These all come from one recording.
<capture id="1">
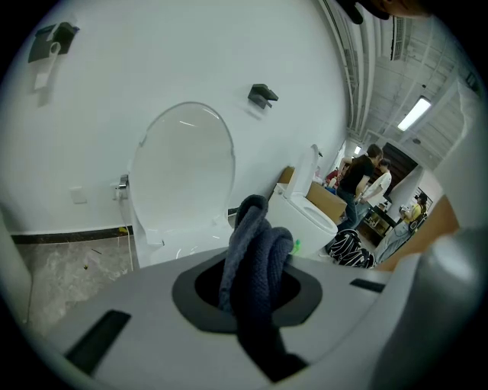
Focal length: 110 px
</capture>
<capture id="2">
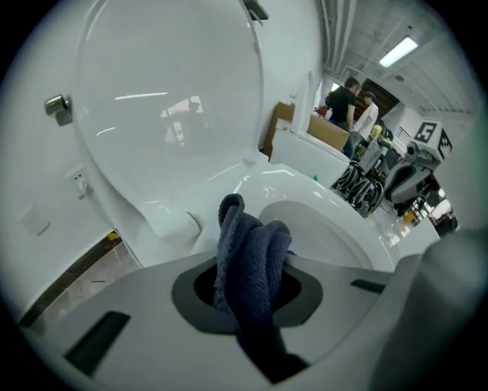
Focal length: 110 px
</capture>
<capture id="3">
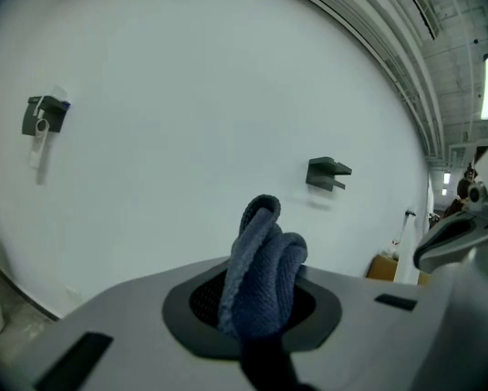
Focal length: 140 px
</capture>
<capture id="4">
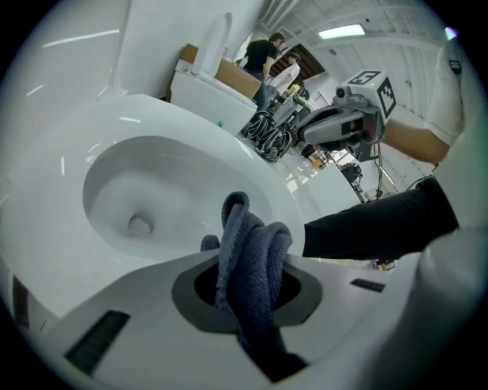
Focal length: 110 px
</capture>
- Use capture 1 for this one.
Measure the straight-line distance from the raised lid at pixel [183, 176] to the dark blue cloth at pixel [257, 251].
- Somewhere around 33.1 centimetres.
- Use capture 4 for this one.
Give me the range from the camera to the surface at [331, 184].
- About 157.7 centimetres.
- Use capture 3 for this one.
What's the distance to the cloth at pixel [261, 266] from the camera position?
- Approximately 7.4 centimetres.
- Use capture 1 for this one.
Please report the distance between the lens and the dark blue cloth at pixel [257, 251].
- It's roughly 7.5 centimetres from the lens.
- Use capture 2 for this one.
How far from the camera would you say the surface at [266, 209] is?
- 23.8 centimetres, roughly.
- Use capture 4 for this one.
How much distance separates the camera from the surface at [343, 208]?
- Around 136.2 centimetres.
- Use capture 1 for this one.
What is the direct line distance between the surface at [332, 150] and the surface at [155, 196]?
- About 367.6 centimetres.
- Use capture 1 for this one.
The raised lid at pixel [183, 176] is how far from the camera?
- About 32.8 centimetres.
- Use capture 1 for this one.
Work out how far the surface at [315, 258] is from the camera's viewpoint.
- Roughly 103.6 centimetres from the viewpoint.
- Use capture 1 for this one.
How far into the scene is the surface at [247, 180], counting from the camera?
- About 105.8 centimetres.
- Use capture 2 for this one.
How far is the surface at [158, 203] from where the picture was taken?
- Its depth is about 13.0 centimetres.
